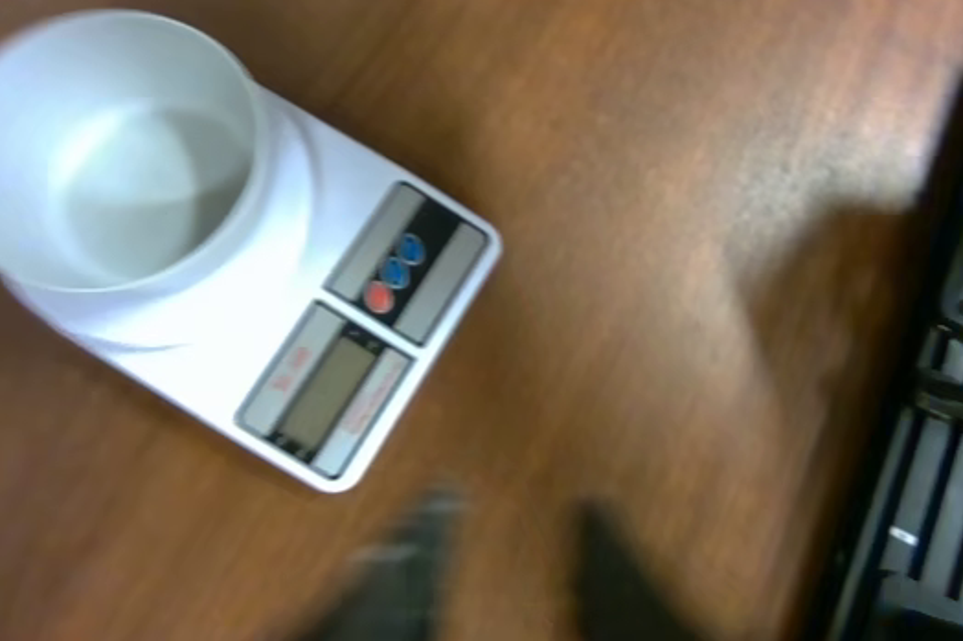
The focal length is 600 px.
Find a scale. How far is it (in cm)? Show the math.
Position in the image: (291, 348)
Edges: (171, 400), (338, 132)
Apparent size = sqrt((338 - 171)^2 + (400 - 132)^2) = 316 px
True size ≈ 15.3 cm
Distance = focal length * true size / apparent size = 600 * 15.3 / 316 = 29.1 cm
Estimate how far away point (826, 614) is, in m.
0.282
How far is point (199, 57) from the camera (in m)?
0.250
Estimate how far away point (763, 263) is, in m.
0.335
